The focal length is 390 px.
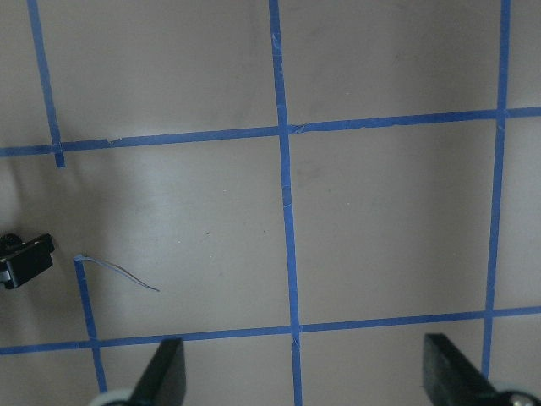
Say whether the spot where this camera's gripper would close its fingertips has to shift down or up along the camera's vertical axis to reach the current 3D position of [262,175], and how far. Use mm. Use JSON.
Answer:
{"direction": "up", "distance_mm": 88}

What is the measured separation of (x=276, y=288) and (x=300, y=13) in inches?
12.01

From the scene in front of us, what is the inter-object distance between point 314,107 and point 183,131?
0.471ft

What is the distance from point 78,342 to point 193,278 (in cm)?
16.8

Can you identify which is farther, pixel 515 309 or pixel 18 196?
pixel 515 309

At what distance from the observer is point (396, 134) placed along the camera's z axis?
43.1cm

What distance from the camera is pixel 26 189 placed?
0.44m

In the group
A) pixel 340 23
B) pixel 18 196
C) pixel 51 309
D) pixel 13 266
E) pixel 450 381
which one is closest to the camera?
pixel 450 381

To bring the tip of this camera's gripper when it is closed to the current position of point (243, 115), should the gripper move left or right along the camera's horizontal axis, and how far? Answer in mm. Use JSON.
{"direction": "left", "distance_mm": 42}

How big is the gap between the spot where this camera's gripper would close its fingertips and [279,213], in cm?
29.2

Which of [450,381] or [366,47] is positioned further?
[366,47]

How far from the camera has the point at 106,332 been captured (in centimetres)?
47.9

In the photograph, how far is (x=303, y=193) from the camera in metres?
0.44

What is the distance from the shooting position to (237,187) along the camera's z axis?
441 millimetres

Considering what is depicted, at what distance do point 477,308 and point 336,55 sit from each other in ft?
1.13

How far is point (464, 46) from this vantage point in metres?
0.41

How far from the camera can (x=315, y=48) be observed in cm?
40.9

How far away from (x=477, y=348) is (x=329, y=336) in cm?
18.9

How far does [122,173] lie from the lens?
0.43 meters

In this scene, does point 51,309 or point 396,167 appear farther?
point 51,309

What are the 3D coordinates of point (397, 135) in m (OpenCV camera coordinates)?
(0.137, -0.074, 0.431)

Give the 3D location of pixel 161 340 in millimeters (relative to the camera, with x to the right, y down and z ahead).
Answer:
(-137, 169, 483)

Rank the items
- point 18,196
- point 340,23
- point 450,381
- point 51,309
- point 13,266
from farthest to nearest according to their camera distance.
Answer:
point 51,309 > point 18,196 > point 340,23 > point 13,266 > point 450,381

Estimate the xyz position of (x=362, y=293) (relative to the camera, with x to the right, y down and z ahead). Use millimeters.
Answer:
(108, 108, 473)

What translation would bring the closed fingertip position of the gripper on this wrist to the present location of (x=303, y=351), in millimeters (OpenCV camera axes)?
(27, 127, 330)

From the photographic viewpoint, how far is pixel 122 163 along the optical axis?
17.02 inches

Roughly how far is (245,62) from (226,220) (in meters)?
0.17
